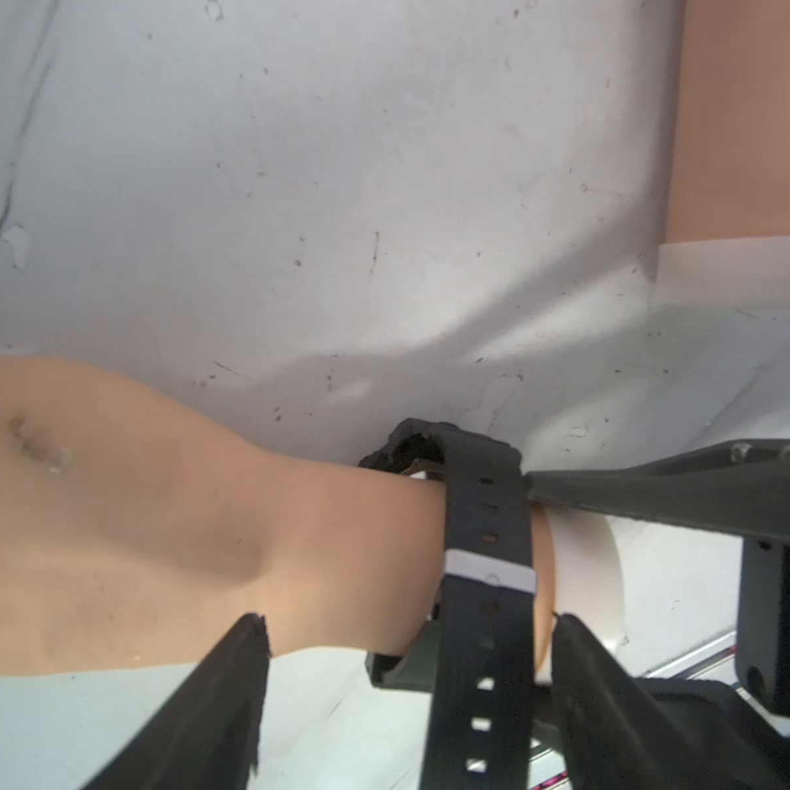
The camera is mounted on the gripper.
Q1. Check whether the skin-coloured mannequin forearm at (x=93, y=522) lies right of the TCP.
(a) No
(b) Yes
A1. a

Q2. fingers to the black watch how far
(Unit: centimetres)
A2. 1.2 centimeters

Q3. how far till the fingertips are even with the skin-coloured mannequin forearm at (x=93, y=522)
(Unit: centimetres)
A3. 1.7 centimeters

Q4. For the gripper to line up with the skin-coloured mannequin forearm at (x=93, y=522), what vertical move in the tool frame is needed? (Unit: centimetres)
A4. Up: 1.6 centimeters

